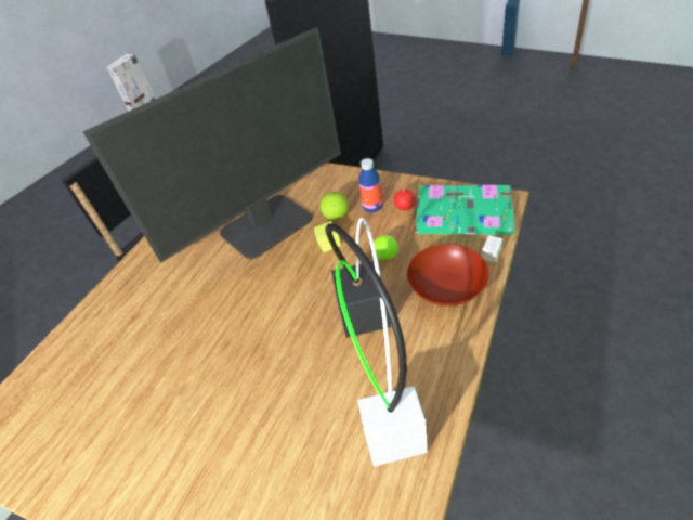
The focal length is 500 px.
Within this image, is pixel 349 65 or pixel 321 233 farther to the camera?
pixel 349 65

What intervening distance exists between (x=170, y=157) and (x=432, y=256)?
63.0 centimetres

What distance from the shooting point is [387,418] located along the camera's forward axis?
808mm

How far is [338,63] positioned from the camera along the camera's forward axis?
244.1 cm

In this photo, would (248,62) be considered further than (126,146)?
Yes

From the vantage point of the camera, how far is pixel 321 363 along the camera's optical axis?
3.453 ft

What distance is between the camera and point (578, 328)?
2080mm

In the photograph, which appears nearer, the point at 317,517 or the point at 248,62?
the point at 317,517

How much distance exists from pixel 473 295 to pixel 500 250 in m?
0.176

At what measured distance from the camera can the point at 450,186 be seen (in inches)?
53.60

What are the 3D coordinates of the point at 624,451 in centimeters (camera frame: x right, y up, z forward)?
(98.8, -68.0, 170.6)

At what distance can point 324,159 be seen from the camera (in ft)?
4.623

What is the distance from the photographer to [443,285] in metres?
1.146

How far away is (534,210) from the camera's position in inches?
103.58

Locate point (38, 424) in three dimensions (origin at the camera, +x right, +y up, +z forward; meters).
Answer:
(-0.625, -0.334, 1.054)

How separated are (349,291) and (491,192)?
0.543 meters

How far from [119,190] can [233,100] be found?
0.313 metres

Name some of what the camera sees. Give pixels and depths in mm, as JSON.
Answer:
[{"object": "bottle", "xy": [369, 187], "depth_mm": 1309}, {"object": "monitor", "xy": [224, 151], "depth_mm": 1185}, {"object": "block", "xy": [492, 249], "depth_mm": 1160}, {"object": "bowl", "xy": [447, 274], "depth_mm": 1168}]
